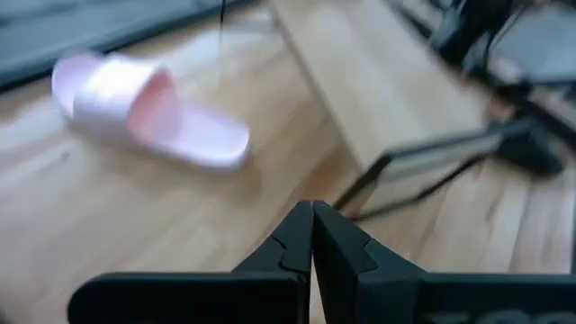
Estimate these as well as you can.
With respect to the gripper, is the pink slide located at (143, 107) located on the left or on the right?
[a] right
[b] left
[b] left
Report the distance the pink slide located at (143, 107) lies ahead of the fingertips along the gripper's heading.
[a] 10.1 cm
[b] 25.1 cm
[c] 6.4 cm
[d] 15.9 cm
[b] 25.1 cm
